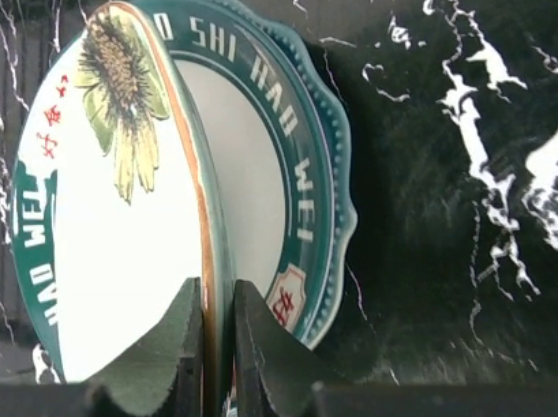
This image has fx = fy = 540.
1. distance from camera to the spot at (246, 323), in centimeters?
10.7 cm
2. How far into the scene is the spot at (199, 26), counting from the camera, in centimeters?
22.8 cm
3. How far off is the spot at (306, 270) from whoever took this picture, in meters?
0.197 m
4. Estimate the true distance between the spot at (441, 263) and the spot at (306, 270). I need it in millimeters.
53 mm
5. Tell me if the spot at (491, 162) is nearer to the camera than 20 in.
yes
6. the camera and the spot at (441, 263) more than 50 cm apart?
no
